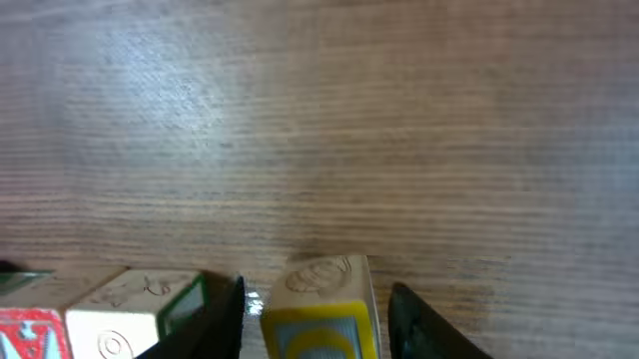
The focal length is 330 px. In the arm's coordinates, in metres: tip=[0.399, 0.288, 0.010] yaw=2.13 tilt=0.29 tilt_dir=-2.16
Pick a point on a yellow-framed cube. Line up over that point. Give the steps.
Yellow-framed cube: pixel (319, 309)
Where the gripper would land: (315, 297)
Gap right in the picture ≈ 0.003 m
Gap up in the picture ≈ 0.008 m, ignoring height (the point only appears below the landing spot because of the viewpoint)
Picture right, in the arm's axes = (cos(yaw), sin(yaw)) = (cos(2.13), sin(2.13)) = (-0.531, 0.848)
Picture up, in the arm's axes = (-sin(yaw), cos(yaw)) = (-0.848, -0.531)
Move = gap right × picture right + gap up × picture up = 0.003 × (-0.531, 0.848) + 0.008 × (-0.848, -0.531) = (-0.008, -0.002) m
Target = tip + move = (0.399, 0.288) + (-0.008, -0.002) = (0.391, 0.286) m
Distance to move = √((-0.008)² + (-0.002)²) = 0.008 m
Lined up to begin with (within 0.02 m)? 0.008 < 0.02, so yes
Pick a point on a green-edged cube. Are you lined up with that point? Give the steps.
Green-edged cube: pixel (140, 309)
Where the gripper would land: (315, 297)
Gap right in the picture ≈ -0.051 m
Gap up in the picture ≈ -0.004 m
Picture right, in the arm's axes = (cos(yaw), sin(yaw)) = (cos(2.13), sin(2.13)) = (-0.531, 0.848)
Picture up, in the arm's axes = (-sin(yaw), cos(yaw)) = (-0.848, -0.531)
Move = gap right × picture right + gap up × picture up = -0.051 × (-0.531, 0.848) + (-0.004) × (-0.848, -0.531) = (0.030, -0.041) m
Target = tip + move = (0.399, 0.288) + (0.030, -0.041) = (0.429, 0.247) m
Distance to move = √(0.030² + (-0.041)²) = 0.051 m
Lined up (within 0.02 m)? 0.051 ≥ 0.02, so no
